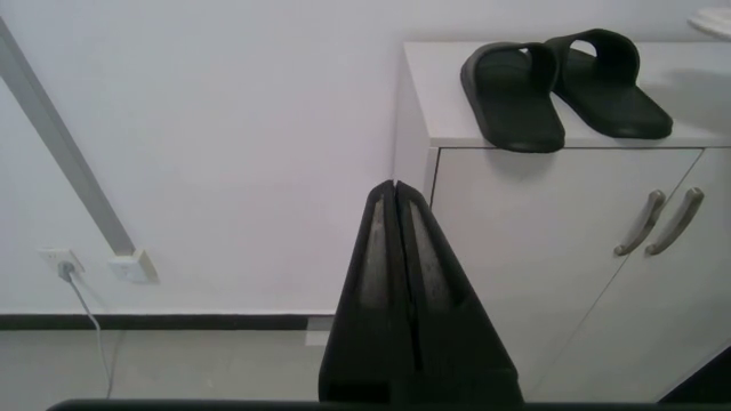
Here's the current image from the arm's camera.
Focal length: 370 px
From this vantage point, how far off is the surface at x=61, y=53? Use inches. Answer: It's about 17.4 in away.
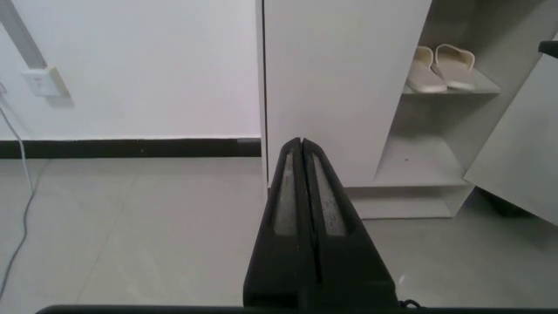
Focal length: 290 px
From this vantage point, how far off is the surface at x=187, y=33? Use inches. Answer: It's about 21.7 in away.
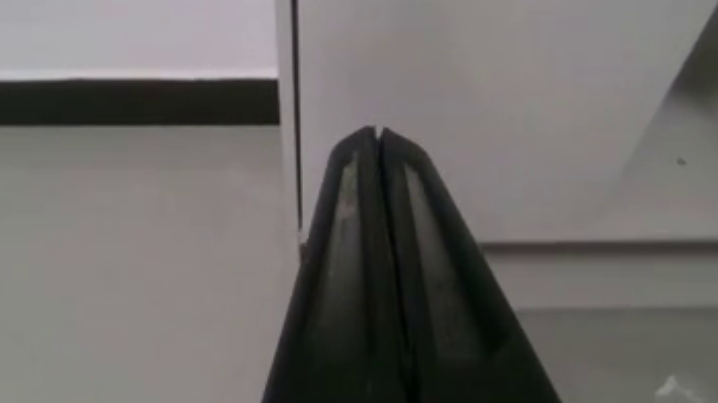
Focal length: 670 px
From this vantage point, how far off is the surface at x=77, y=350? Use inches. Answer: It's about 20.1 in away.
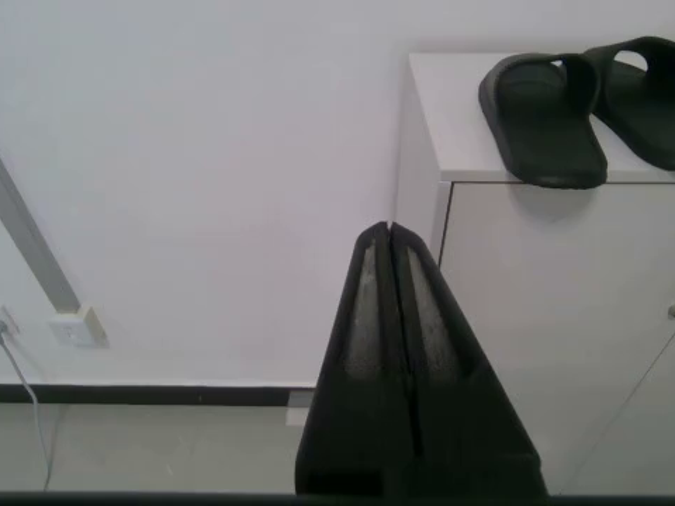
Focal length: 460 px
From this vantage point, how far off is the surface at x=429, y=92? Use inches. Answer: It's about 13.9 in away.
